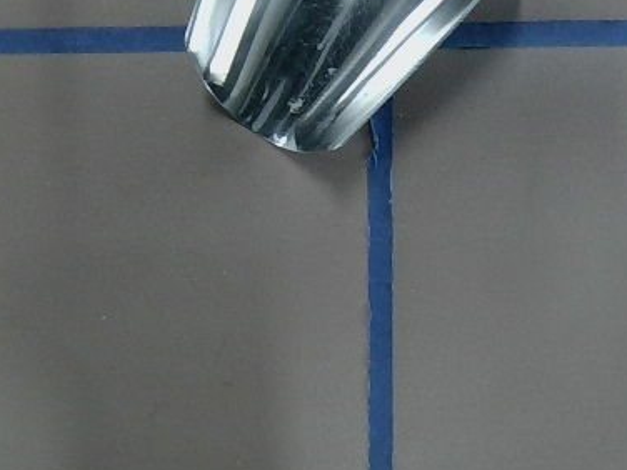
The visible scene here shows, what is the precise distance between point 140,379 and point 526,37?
209 mm

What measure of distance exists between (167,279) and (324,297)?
0.065m

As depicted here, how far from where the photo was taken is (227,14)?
0.973ft

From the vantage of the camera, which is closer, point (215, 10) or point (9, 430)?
point (215, 10)

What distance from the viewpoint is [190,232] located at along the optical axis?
0.318 metres

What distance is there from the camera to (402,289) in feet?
1.022

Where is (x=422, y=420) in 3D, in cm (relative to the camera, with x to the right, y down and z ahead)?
(4.5, 7.7, 31.3)

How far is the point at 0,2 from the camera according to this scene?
0.320 metres

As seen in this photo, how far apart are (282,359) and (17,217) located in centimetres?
12.3

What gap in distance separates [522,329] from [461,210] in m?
0.054

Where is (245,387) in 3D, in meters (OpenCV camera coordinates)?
(-0.028, 0.063, 0.319)

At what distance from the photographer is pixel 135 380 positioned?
0.323 m

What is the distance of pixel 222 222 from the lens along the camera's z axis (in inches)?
12.47

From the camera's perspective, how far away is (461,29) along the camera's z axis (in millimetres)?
305

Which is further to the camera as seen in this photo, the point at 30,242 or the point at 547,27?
the point at 30,242

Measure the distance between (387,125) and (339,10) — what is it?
0.049 meters

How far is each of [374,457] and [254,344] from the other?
0.068 meters

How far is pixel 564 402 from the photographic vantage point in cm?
30.8

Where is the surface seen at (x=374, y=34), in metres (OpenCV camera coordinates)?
(0.023, -0.074, 0.287)

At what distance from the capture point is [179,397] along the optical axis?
1.054 ft
